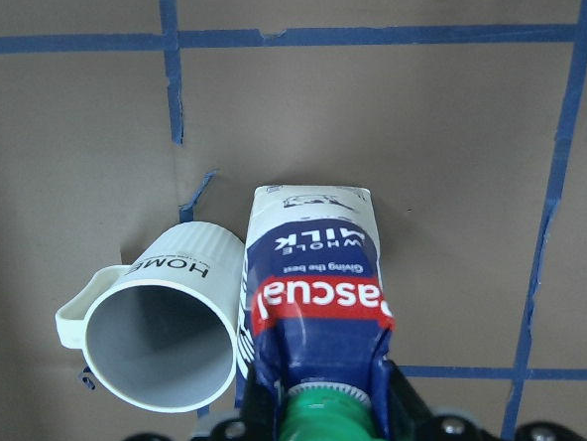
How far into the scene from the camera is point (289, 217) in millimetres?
230

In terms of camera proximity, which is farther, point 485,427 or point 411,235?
point 485,427

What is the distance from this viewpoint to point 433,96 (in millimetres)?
285

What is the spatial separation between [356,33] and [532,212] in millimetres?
164

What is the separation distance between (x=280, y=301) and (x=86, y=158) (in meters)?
0.206

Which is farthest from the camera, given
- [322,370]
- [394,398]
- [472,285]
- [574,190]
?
[472,285]

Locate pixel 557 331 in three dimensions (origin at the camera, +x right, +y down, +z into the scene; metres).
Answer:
(0.192, 0.080, 0.335)

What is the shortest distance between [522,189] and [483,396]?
0.166 metres

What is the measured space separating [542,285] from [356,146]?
0.542ft

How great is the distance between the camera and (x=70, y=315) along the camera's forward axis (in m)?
0.264

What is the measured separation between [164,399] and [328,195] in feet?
0.495

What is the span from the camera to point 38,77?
0.960 ft

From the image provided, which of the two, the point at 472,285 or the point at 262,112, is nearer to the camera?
the point at 262,112

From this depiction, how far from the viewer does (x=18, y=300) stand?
0.349 meters

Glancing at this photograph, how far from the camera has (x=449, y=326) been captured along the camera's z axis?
338mm

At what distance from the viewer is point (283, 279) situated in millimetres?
179

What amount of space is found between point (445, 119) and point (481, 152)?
0.032 metres

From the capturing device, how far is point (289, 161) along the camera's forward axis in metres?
0.303

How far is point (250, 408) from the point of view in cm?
12.4

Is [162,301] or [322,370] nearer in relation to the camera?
[322,370]

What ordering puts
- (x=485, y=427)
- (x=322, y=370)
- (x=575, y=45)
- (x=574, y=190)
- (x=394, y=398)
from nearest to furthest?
(x=394, y=398) → (x=322, y=370) → (x=575, y=45) → (x=574, y=190) → (x=485, y=427)

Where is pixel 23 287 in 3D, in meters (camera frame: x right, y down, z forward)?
(-0.204, 0.051, 0.345)

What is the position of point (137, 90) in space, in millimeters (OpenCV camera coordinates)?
(-99, -82, 292)
